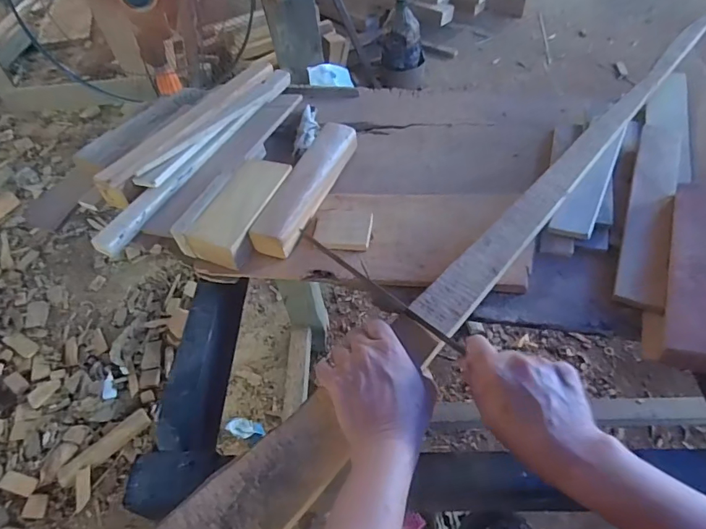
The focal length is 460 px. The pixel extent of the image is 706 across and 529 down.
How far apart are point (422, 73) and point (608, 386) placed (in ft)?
4.965

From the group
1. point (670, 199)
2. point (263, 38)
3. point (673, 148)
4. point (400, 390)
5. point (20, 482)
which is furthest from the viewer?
point (263, 38)

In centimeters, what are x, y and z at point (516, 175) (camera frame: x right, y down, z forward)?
(21.6, -11.8, 60.6)

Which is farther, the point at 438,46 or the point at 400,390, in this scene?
the point at 438,46

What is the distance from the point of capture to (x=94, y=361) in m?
1.315

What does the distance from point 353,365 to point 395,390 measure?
1.72 inches

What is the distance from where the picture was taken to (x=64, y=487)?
3.517 ft

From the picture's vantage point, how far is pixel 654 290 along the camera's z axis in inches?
17.44

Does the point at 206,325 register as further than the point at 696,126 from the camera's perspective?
No

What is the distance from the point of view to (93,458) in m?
1.117

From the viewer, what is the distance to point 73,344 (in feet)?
4.474

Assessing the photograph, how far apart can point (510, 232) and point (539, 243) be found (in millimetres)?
47

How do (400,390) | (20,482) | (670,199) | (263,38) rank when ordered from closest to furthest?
(400,390)
(670,199)
(20,482)
(263,38)

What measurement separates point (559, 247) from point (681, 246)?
4.43 inches

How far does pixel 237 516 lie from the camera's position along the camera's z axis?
0.373 meters

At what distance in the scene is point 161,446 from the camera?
0.438 metres

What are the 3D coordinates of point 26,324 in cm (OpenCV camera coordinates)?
(-100.3, 18.5, 140.7)

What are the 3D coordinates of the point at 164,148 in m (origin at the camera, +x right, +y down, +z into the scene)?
(-0.254, -0.157, 0.617)

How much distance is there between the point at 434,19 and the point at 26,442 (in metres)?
2.233

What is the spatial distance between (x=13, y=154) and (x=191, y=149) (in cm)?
179.6

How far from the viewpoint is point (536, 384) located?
350 mm

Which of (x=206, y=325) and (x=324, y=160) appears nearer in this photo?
(x=206, y=325)

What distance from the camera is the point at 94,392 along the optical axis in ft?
4.088
